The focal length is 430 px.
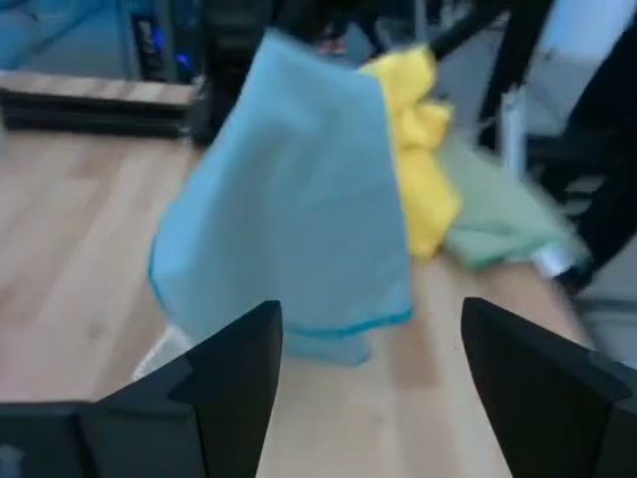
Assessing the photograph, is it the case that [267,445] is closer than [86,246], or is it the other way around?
[267,445]

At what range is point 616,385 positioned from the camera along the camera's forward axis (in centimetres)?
6.1

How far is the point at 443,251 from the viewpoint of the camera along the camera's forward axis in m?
0.46

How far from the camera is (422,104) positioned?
0.49m

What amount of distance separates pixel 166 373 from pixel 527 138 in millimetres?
691

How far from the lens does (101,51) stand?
296.0 centimetres

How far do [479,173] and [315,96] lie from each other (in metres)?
0.35

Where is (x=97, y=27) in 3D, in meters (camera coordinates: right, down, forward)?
(-1.682, -1.613, 3.306)

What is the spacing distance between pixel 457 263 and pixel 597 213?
382mm

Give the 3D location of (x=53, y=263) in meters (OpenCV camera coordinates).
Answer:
(-0.244, 0.023, 0.400)

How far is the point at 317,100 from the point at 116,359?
0.828 feet

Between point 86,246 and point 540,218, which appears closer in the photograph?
point 86,246

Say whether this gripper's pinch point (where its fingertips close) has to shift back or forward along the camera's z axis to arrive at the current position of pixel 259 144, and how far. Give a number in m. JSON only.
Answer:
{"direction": "forward", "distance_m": 0.097}

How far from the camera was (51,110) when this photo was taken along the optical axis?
0.59m

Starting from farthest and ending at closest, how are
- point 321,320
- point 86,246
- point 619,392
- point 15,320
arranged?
point 86,246 > point 15,320 > point 321,320 > point 619,392

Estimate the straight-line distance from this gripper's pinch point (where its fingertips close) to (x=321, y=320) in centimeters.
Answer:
16.1

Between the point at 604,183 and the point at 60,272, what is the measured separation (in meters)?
0.73

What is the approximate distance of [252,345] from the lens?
0.08 meters

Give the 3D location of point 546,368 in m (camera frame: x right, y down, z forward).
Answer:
(0.038, 0.021, 0.070)

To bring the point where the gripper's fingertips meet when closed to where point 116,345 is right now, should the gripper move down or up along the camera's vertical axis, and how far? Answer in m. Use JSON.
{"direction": "down", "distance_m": 0.064}

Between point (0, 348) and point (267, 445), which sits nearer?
point (267, 445)

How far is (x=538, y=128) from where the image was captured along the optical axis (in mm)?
677

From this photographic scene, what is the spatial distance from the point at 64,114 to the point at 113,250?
27.8 centimetres

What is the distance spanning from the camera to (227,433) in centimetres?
6.8

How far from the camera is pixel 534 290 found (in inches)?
16.91

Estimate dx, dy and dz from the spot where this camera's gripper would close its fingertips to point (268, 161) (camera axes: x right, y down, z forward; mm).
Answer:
(-38, -58, 104)

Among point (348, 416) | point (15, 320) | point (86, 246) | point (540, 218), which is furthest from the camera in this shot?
point (540, 218)
